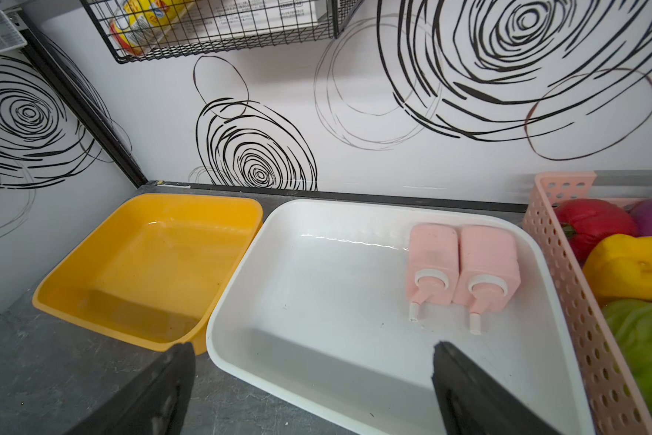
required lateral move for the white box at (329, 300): right
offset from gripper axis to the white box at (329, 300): right 2.3 centimetres, then down 17.8 centimetres
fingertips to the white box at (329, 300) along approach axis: 20.7 centimetres
